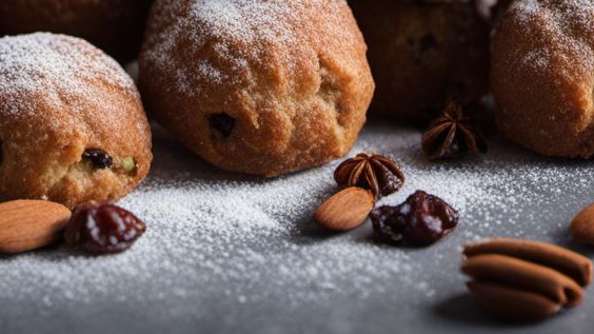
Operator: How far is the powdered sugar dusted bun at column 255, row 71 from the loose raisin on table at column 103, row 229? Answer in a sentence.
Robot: It's about 51mm.
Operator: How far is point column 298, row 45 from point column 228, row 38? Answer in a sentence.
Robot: It's about 16mm.
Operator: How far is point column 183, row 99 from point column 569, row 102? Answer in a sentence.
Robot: It's about 90mm.
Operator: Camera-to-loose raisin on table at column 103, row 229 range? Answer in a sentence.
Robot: The loose raisin on table at column 103, row 229 sits about 575mm away.
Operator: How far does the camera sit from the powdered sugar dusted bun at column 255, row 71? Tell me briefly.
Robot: Somewhere near 594mm.
